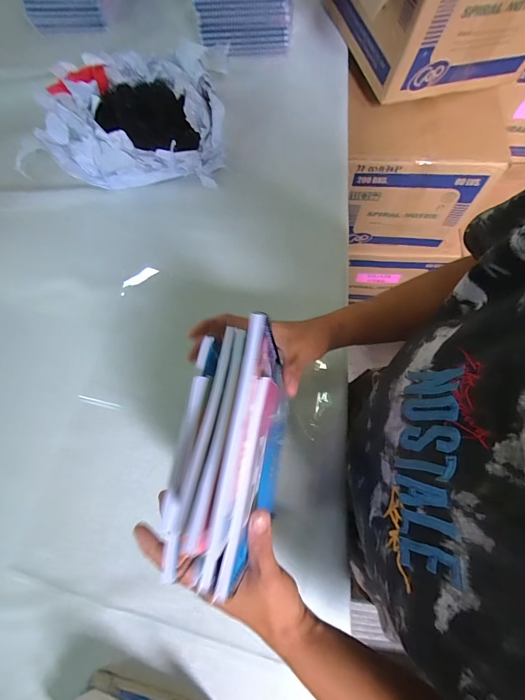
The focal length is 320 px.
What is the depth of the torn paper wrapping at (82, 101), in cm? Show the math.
Edges: (15, 159), (223, 158)
Physical span ≈ 39.4 cm
Span in the image = √((223 - 15)² + (159 - 158)²) = 208 px
Distance = focal length × physical span / span in the image = 320 × 39.4 / 208 = 60.6 cm
